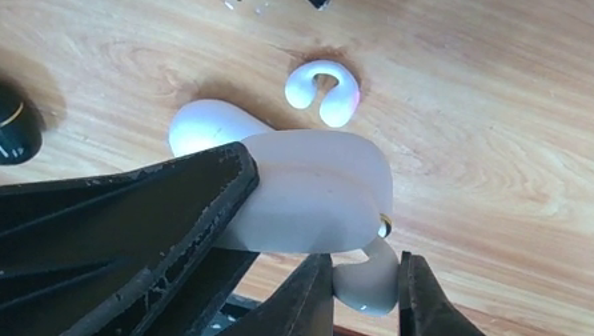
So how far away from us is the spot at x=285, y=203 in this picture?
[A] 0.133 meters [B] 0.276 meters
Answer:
A
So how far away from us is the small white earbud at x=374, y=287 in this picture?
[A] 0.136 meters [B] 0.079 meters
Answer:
A
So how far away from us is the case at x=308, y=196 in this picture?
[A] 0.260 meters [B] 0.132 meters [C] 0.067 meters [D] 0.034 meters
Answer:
B
